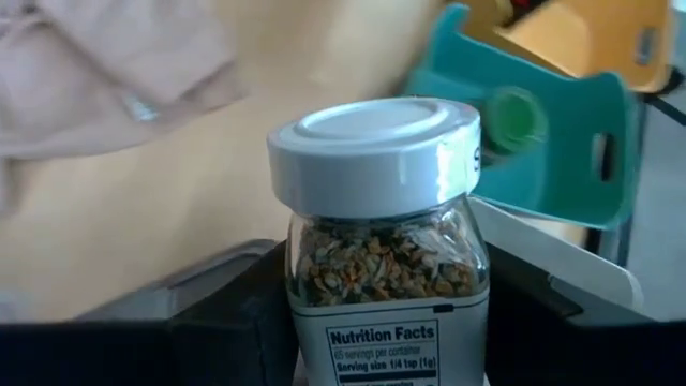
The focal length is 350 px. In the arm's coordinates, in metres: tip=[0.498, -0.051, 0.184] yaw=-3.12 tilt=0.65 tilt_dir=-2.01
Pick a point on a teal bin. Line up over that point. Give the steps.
Teal bin: at (549, 182)
Going straight down, the gripper lands at: (375, 250)
Error right in the image ≈ 0.270 m
Error up in the image ≈ 0.079 m
Image right, in the arm's axes = (cos(yaw), sin(yaw)) = (cos(-3.12), sin(-3.12)) = (-1.000, -0.022)
Image up, in the arm's axes = (-sin(yaw), cos(yaw)) = (0.022, -1.000)
Move = error right · image right + error up · image up = 0.270 · (-1.000, -0.022) + 0.079 · (0.022, -1.000) = (-0.268, -0.085) m
Target = tip + move = (0.498, -0.051) + (-0.268, -0.085) = (0.230, -0.136) m
Distance to move = √((-0.268)² + (-0.085)²) = 0.281 m
Lined up before the move (within 0.02 m)? 0.281 ≥ 0.02, so no
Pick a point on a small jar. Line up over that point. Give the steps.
Small jar: at (375, 159)
Going straight down, the gripper lands at: (375, 250)
Error right in the image ≈ -0.022 m
Error up in the image ≈ 0.012 m
Image right, in the arm's axes = (cos(yaw), sin(yaw)) = (cos(-3.12), sin(-3.12)) = (-1.000, -0.022)
Image up, in the arm's axes = (-sin(yaw), cos(yaw)) = (0.022, -1.000)
Move = error right · image right + error up · image up = -0.022 · (-1.000, -0.022) + 0.012 · (0.022, -1.000) = (0.022, -0.012) m
Target = tip + move = (0.498, -0.051) + (0.022, -0.012) = (0.520, -0.063) m
Distance to move = √(0.022² + (-0.012)²) = 0.025 m
Lined up before the move (within 0.02 m)? 0.025 ≥ 0.02, so no
